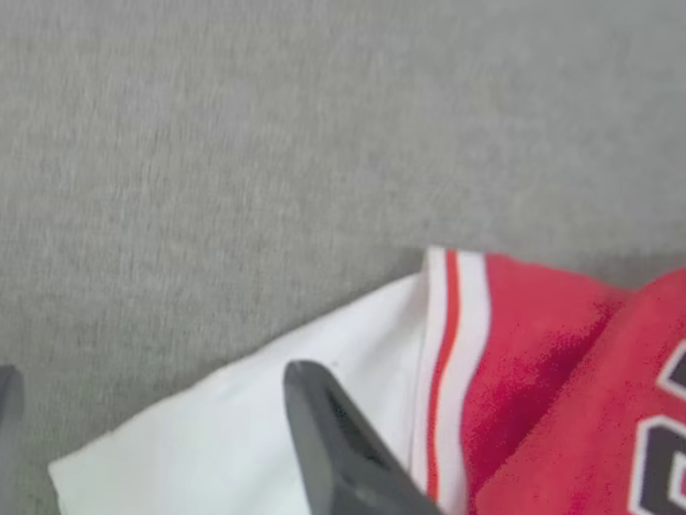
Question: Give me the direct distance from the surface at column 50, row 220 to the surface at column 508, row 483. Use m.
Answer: ~0.149 m

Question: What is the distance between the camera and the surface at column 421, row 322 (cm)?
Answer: ~20.2 cm

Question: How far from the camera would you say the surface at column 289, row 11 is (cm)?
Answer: ~26.9 cm

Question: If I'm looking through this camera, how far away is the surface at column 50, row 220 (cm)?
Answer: ~19.7 cm

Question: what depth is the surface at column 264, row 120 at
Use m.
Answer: ~0.239 m

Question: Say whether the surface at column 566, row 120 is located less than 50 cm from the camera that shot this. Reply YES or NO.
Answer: YES

